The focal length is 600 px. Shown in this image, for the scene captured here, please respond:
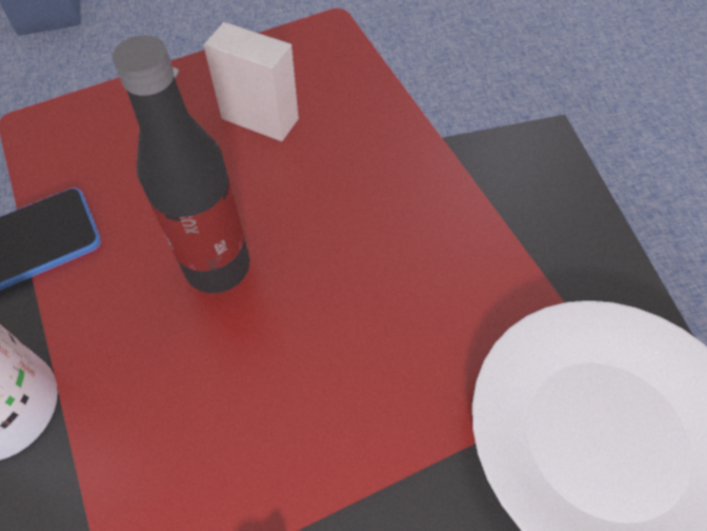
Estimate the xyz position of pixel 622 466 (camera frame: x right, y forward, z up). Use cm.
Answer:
(19.3, 44.0, -14.4)

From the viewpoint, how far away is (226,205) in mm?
431

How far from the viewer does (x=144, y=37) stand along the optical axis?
1.088ft

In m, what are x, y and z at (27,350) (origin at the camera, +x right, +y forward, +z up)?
(-0.246, 0.437, -0.064)

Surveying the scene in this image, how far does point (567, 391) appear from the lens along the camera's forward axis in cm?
46.7

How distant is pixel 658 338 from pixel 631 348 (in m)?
0.020

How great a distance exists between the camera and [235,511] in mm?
422

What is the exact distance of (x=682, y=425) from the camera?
0.456 m

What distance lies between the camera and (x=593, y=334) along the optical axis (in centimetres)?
48.2

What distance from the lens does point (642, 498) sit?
0.429 meters

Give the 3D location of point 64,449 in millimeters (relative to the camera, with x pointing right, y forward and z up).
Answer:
(-221, 444, -140)

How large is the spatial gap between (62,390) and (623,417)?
43.5cm

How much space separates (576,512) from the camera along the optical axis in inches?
16.60

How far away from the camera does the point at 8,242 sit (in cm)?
52.3

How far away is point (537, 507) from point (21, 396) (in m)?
0.368

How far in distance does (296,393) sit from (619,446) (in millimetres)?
242
